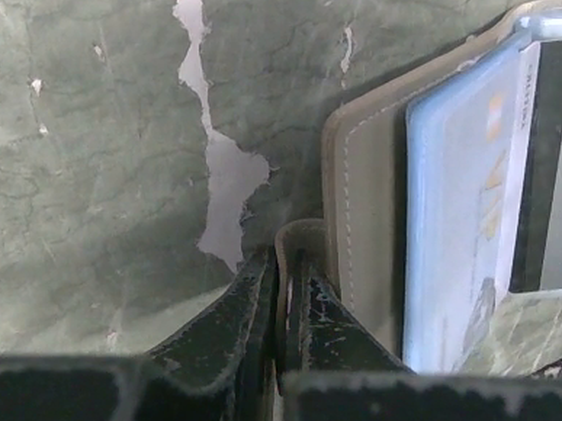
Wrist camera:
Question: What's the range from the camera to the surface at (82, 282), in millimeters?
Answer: 135 mm

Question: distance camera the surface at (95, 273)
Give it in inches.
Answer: 5.3 in

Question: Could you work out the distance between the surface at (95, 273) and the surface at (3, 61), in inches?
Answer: 2.0 in

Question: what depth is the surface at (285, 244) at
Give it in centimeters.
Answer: 14.6 cm

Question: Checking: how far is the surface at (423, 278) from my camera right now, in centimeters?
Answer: 13.0 cm

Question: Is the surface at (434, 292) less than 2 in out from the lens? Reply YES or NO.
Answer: NO

